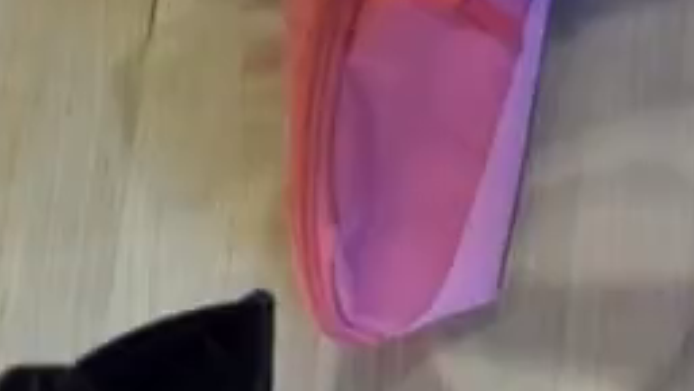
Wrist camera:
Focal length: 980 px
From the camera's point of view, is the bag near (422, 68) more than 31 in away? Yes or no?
No.
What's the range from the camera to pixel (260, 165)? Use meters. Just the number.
0.398
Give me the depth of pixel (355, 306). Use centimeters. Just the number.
31.1
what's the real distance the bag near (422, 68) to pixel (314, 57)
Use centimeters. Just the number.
3.8
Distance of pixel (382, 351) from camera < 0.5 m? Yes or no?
Yes.
